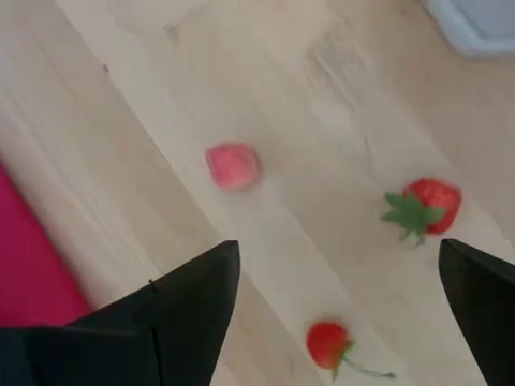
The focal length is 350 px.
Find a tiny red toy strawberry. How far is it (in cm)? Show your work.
Pixel: (424, 212)
Opposite edges: (394, 222), (460, 194)
Size in pixels = √((460 − 394)² + (222 − 194)²) = 72 px
Actual size ≈ 4.0 cm
Depth = focal length × actual size ÷ size in pixels = 350 × 4.0 ÷ 72 = 19.4 cm
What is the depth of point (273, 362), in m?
0.220
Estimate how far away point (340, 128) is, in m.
0.212
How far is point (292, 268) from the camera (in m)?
0.218
